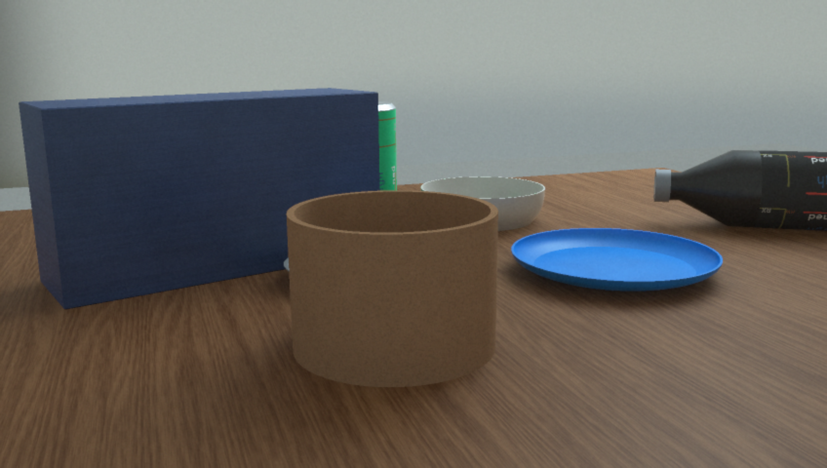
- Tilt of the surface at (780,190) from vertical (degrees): 9
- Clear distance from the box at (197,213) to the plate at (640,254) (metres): 0.11
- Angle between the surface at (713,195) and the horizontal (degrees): 85
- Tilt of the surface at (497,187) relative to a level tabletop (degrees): 82
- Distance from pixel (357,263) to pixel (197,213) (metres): 0.21
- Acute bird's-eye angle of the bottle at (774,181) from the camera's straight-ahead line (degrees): 76
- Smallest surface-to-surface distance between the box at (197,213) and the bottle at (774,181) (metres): 0.26
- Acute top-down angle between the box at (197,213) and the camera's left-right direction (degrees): 35
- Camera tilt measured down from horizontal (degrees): 14
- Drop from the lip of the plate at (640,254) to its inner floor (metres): 0.01
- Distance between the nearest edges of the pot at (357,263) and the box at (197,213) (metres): 0.12
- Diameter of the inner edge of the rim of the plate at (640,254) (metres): 0.15
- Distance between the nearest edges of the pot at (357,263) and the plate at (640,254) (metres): 0.08
